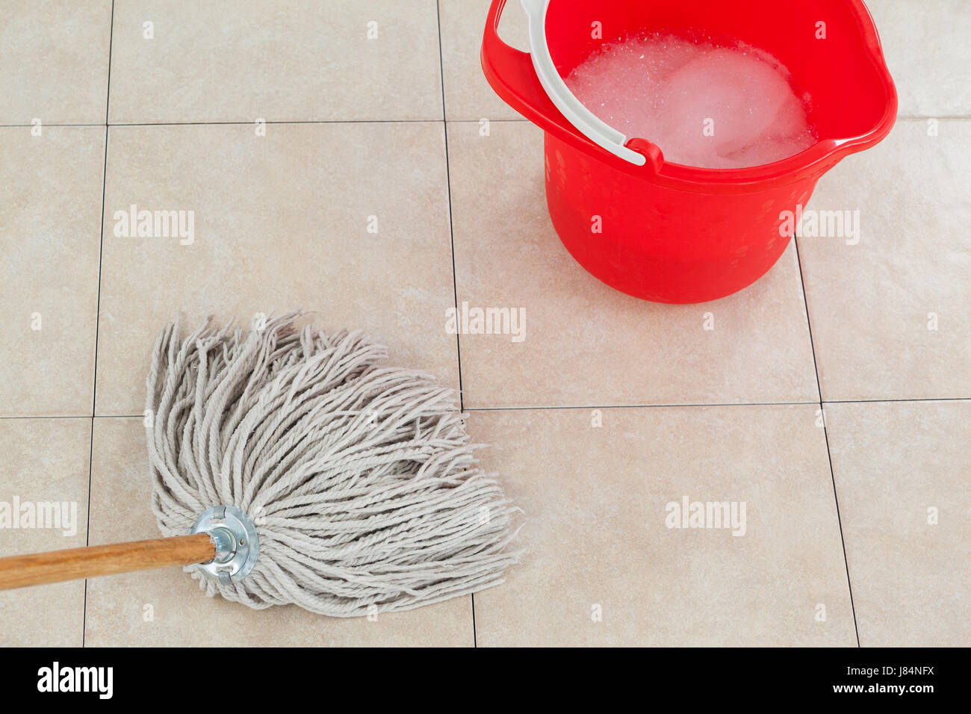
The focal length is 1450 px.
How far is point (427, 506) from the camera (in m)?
1.19
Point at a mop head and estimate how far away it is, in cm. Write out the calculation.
Pixel: (321, 467)
Endpoints: (149, 371), (502, 572)
Size in pixels = √((502 - 149)² + (572 - 371)²) = 406 px
Actual size ≈ 33.3 cm
Depth = focal length × actual size / size in pixels = 1450 × 33.3 / 406 = 118.9 cm
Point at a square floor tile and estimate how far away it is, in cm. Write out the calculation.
Pixel: (638, 542)
Endpoints: (524, 519), (839, 542)
Size in pixels = √((839 - 524)² + (542 - 519)²) = 316 px
Actual size ≈ 27.2 cm
Depth = focal length × actual size / size in pixels = 1450 × 27.2 / 316 = 124.8 cm
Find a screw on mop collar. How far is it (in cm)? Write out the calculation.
Pixel: (228, 543)
Endpoints: (222, 506), (235, 582)
Size in pixels = √((235 - 222)² + (582 - 506)²) = 77 px
Actual size ≈ 6.1 cm
Depth = focal length × actual size / size in pixels = 1450 × 6.1 / 77 = 114.9 cm
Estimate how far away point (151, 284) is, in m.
1.31
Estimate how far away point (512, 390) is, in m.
1.29
